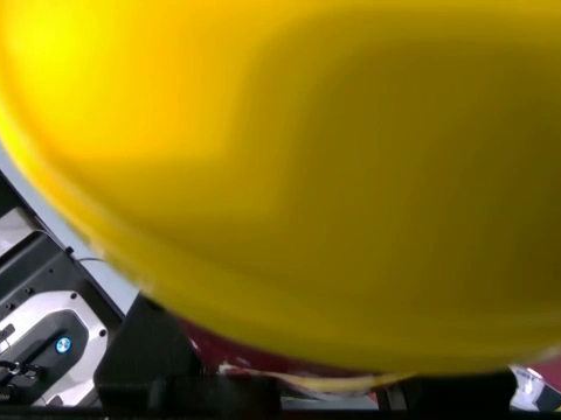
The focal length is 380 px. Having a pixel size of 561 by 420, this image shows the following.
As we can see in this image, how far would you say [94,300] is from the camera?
582 mm

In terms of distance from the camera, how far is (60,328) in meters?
0.56

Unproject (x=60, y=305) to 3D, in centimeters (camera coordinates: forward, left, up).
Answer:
(55.8, 33.3, -14.5)

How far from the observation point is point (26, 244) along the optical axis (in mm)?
510

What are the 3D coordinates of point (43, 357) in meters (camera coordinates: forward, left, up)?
(0.544, 0.351, -0.220)

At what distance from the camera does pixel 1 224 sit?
506 millimetres

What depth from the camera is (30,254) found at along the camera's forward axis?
0.52 meters

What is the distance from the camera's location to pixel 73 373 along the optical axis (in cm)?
55.8

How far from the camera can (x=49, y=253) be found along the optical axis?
54.4 centimetres

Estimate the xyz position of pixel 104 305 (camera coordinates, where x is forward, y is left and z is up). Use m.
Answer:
(0.582, 0.275, -0.149)

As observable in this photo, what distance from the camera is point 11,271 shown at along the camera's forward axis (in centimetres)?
51.1

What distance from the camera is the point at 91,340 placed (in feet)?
1.87
